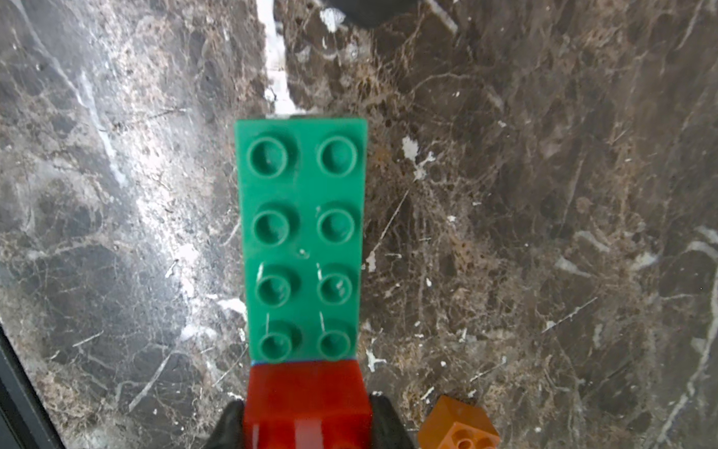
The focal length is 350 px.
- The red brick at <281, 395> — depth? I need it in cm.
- It's 8.7 cm away.
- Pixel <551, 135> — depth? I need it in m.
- It's roughly 0.182 m from the lens.
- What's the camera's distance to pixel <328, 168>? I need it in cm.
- The camera is 8.4 cm from pixel <328, 168>.
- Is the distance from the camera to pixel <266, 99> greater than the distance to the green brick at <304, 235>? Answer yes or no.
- yes
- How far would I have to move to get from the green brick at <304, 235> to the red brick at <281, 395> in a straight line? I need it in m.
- About 0.039 m apart.
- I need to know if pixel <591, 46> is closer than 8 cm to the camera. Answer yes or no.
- no
